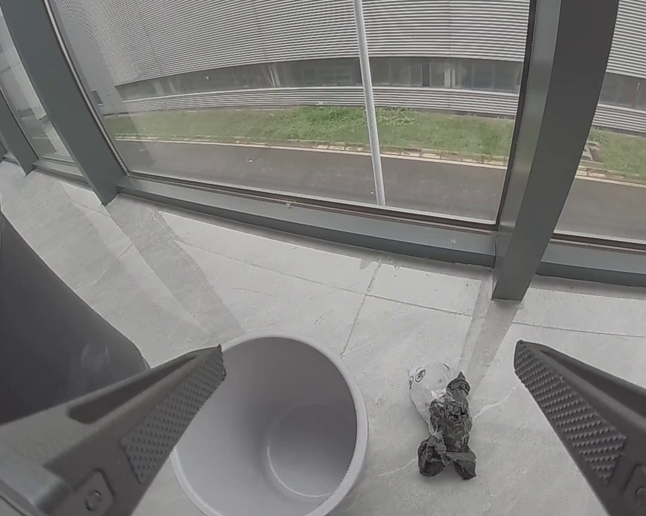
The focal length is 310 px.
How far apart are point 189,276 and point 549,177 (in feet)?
2.760

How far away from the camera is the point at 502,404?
1.552 feet

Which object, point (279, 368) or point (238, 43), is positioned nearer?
point (279, 368)

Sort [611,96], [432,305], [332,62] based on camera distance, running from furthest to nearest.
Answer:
[432,305] → [332,62] → [611,96]

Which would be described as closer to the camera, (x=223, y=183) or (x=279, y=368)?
(x=279, y=368)

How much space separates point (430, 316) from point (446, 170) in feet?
0.999

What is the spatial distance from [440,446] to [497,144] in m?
0.519

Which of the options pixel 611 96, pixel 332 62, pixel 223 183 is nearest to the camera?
pixel 611 96

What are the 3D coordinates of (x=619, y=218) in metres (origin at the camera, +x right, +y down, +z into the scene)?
(0.626, -0.055, 0.482)

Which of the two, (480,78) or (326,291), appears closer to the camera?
(480,78)

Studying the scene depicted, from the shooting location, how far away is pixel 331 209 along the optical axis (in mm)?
809

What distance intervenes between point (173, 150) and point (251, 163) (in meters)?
0.331

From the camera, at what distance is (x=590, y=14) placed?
0.175m

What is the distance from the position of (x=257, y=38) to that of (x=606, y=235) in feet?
2.888

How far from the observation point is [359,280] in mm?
711

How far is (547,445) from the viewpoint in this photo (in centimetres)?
40.6

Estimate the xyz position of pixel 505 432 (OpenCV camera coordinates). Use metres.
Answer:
(0.289, 0.306, 0.443)

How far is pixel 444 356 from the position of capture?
1.825 ft

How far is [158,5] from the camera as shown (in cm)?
54.3

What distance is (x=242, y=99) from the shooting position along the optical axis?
0.675 meters

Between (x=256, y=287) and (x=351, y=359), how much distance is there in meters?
0.294

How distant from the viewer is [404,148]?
60.0 cm

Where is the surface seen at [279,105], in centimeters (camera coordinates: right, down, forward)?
(-10.6, -33.8, 64.5)
